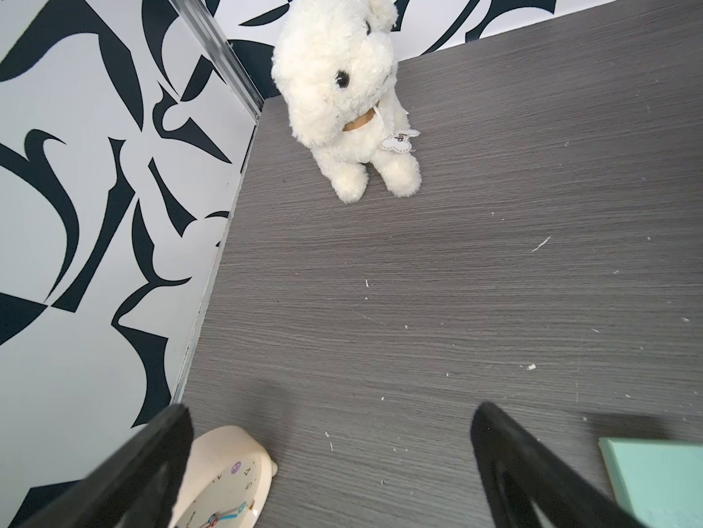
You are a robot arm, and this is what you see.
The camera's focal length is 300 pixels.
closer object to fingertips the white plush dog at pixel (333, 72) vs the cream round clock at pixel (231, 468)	The cream round clock
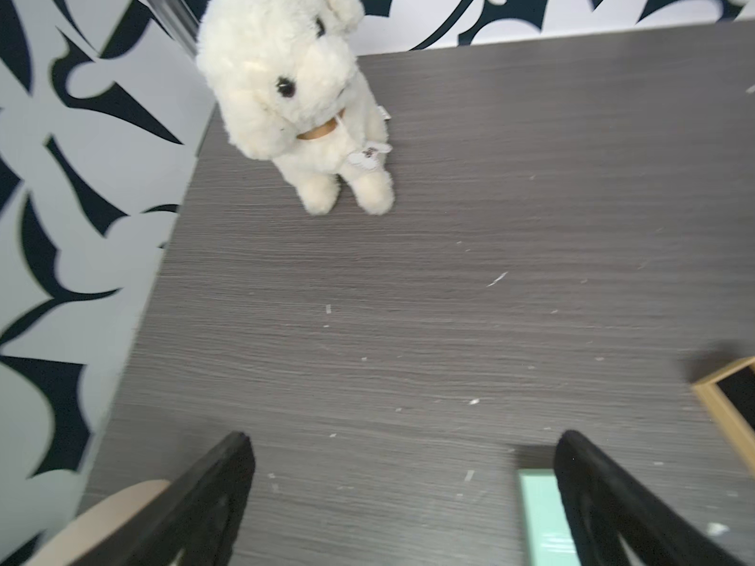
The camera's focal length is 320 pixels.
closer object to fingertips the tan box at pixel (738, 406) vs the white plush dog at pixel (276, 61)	The white plush dog
